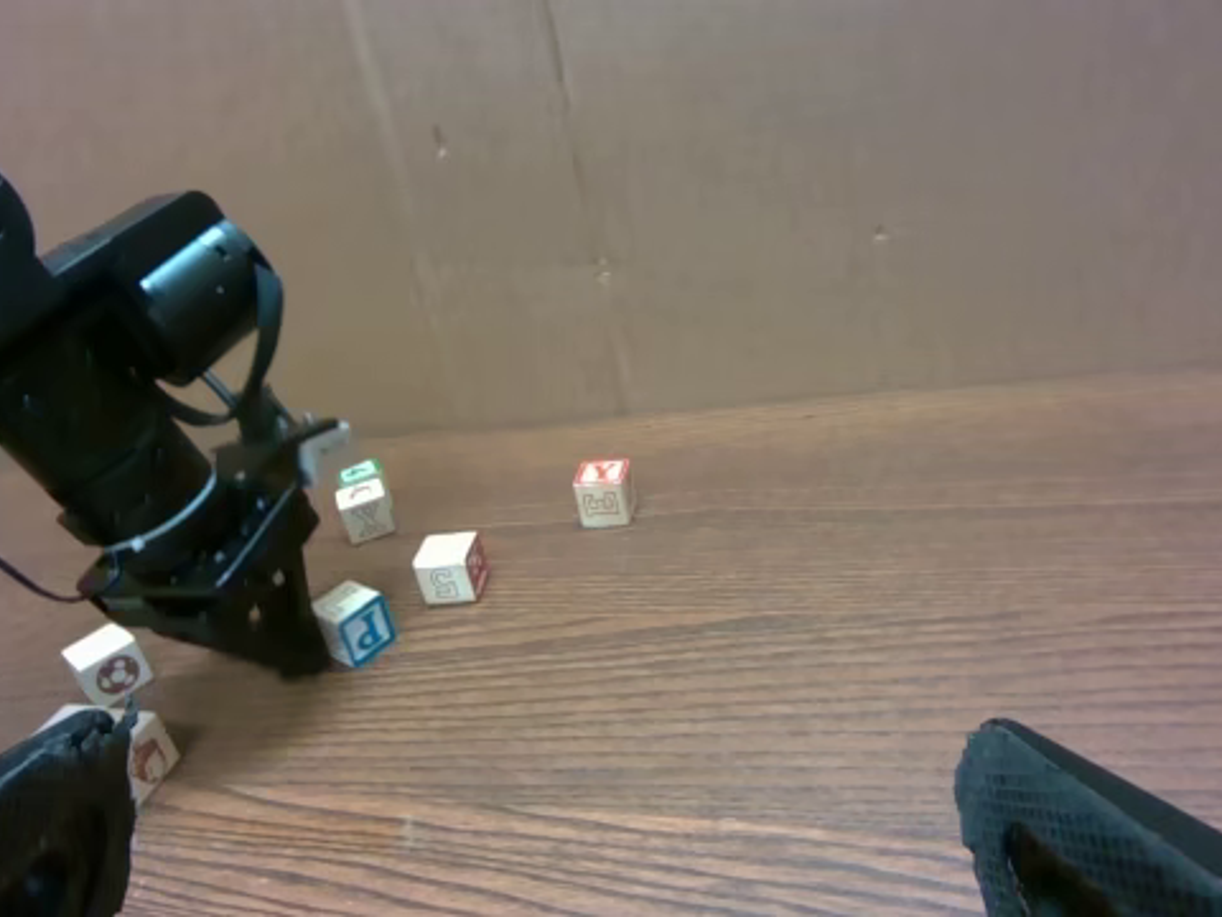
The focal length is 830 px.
For my lab report, what is the width of the stray cube at (451, 561)?
Around 3.8 centimetres.
what is distance of the stray cube at (451, 561) to the camera
Around 44.9 centimetres.
